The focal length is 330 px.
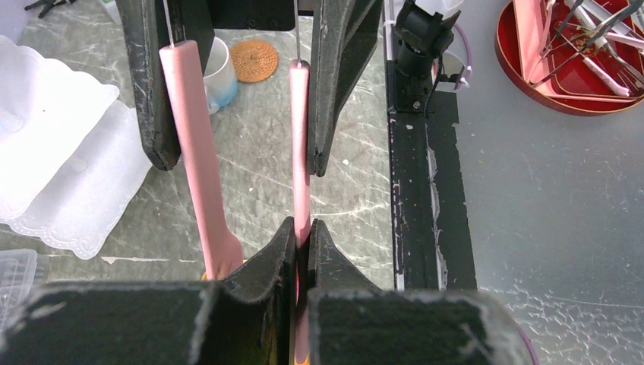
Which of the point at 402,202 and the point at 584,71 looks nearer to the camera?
the point at 402,202

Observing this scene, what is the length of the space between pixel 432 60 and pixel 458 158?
17.8 centimetres

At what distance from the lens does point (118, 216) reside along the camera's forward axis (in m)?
0.487

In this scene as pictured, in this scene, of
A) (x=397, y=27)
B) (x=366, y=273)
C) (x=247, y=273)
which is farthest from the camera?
(x=397, y=27)

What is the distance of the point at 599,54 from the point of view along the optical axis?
0.606 m

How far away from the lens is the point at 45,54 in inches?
24.05

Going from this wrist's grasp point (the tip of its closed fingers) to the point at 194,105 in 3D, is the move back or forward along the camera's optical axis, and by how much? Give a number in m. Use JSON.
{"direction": "back", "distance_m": 0.049}

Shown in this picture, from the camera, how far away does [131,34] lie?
0.090 m

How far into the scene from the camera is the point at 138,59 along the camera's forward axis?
0.296 ft

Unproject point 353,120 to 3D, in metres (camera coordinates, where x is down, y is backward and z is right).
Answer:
(-0.112, -0.576, 0.057)

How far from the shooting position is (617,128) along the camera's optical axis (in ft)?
1.916

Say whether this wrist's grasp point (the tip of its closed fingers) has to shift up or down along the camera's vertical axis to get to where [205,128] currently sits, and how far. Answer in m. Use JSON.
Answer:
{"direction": "up", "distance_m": 0.036}

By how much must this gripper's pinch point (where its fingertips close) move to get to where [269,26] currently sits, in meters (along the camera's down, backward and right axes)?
(-0.093, -0.007, -0.019)

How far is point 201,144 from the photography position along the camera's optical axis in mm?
106

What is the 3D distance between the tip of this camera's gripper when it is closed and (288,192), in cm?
37.8

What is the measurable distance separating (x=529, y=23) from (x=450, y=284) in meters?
0.524

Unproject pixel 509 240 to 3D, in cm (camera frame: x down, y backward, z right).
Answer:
(8.6, -50.1, 29.0)

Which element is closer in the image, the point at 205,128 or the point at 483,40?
the point at 205,128

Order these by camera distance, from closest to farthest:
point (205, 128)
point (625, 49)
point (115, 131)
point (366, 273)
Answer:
1. point (205, 128)
2. point (366, 273)
3. point (115, 131)
4. point (625, 49)

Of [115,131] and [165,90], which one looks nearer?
[165,90]

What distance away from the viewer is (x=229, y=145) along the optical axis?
552 millimetres

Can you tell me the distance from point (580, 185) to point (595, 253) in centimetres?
11.4

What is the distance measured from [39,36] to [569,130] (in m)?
1.007

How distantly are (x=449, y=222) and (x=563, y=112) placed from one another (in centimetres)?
31.8

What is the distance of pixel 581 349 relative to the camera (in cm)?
44.8

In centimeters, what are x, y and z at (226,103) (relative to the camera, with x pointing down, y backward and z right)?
(-14.1, -57.1, -16.5)

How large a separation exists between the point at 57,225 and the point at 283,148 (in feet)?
1.180
